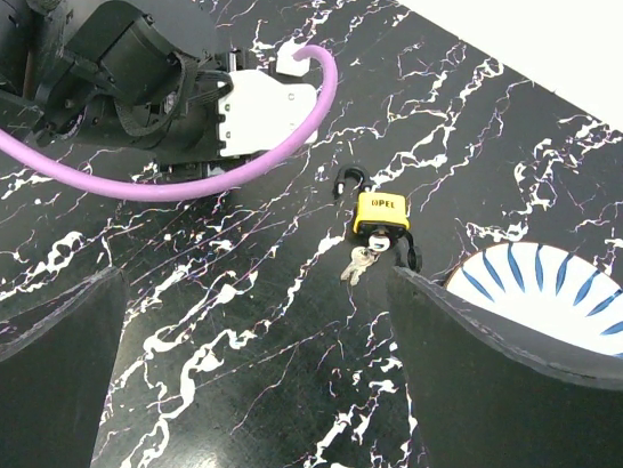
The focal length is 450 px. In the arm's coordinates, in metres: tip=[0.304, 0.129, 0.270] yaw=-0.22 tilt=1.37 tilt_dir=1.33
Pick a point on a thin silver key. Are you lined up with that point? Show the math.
Thin silver key: pixel (363, 257)
Where the gripper would land if lowered straight down: (244, 385)
Offset right in the picture ~ 0.113 m
Offset up in the picture ~ 0.115 m
Picture right, in the arm's axes = (cos(yaw), sin(yaw)) = (cos(-0.22), sin(-0.22)) = (0.976, -0.218)
Picture up, in the arm's axes = (-sin(yaw), cos(yaw)) = (0.218, 0.976)
Move = offset right * picture right + offset up * picture up = 0.113 * (0.976, -0.218) + 0.115 * (0.218, 0.976) = (0.135, 0.088) m
Target = tip + move = (0.304, 0.129) + (0.135, 0.088) = (0.439, 0.217) m
Distance to move = sqrt(0.135**2 + 0.088**2) = 0.161 m
Lined up (within 0.02 m)? 0.161 >= 0.02, so no
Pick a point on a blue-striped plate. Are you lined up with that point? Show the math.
Blue-striped plate: pixel (537, 285)
Where the gripper would land if lowered straight down: (244, 385)
Offset right in the picture ~ 0.275 m
Offset up in the picture ~ 0.085 m
Picture right, in the arm's axes = (cos(yaw), sin(yaw)) = (cos(-0.22), sin(-0.22)) = (0.976, -0.218)
Picture up, in the arm's axes = (-sin(yaw), cos(yaw)) = (0.218, 0.976)
Move = offset right * picture right + offset up * picture up = 0.275 * (0.976, -0.218) + 0.085 * (0.218, 0.976) = (0.287, 0.023) m
Target = tip + move = (0.304, 0.129) + (0.287, 0.023) = (0.591, 0.152) m
Distance to move = sqrt(0.287**2 + 0.023**2) = 0.288 m
Lined up (within 0.02 m)? 0.288 >= 0.02, so no
